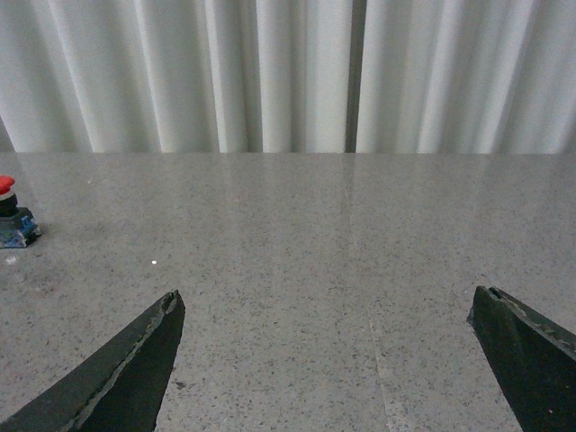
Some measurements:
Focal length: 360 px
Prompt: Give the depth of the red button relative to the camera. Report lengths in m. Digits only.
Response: 0.379

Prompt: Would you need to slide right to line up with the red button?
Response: No

